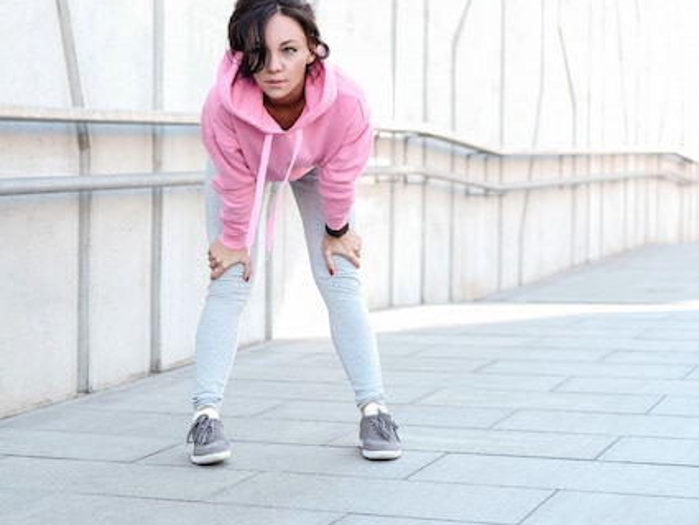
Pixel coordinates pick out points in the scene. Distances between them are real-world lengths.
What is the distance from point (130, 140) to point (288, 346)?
156cm

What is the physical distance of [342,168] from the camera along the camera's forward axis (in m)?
4.37

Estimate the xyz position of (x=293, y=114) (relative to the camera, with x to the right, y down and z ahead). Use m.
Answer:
(-0.15, -0.40, 4.29)

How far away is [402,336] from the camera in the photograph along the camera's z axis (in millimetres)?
7686

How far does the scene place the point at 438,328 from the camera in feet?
26.6

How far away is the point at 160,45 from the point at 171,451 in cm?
224

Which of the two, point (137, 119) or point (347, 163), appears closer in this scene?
point (347, 163)

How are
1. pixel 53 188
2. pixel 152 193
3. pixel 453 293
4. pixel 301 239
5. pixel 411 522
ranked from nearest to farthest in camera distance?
pixel 411 522
pixel 53 188
pixel 152 193
pixel 301 239
pixel 453 293

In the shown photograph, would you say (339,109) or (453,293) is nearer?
(339,109)

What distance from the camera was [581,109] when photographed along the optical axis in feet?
46.5

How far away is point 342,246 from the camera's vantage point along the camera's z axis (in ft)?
14.9

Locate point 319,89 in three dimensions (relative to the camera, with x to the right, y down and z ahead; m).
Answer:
(-0.08, -0.47, 4.26)

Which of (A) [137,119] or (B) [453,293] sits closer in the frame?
(A) [137,119]

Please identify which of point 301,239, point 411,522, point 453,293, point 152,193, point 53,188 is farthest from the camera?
point 453,293

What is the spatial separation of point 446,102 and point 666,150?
6985 mm

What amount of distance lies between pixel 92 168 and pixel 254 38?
185 cm

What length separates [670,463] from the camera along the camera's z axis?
4.37 m

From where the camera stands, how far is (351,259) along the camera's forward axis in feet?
15.0

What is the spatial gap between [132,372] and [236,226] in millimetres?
1889

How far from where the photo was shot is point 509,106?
11.9m

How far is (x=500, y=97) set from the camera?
11655mm

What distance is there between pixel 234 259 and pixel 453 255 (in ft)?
20.0

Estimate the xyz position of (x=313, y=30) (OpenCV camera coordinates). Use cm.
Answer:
(-10, -62, 422)
